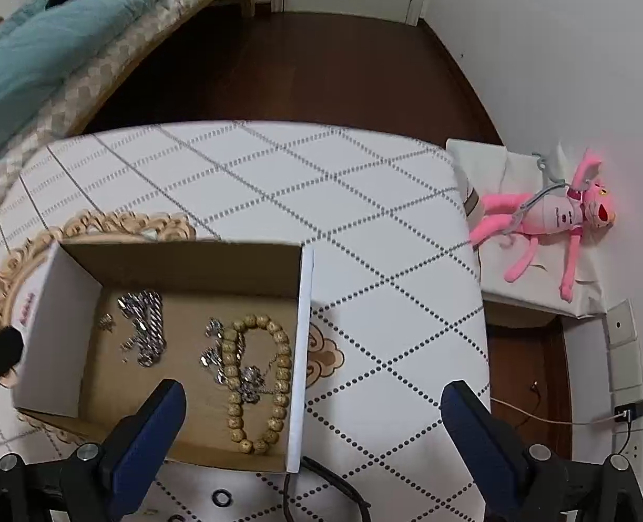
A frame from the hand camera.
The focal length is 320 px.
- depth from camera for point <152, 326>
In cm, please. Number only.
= 21.5
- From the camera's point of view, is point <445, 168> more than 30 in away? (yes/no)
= No.
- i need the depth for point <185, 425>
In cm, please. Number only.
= 18.5
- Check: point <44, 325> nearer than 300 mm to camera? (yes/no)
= Yes.
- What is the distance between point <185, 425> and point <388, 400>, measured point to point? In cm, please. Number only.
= 14.1
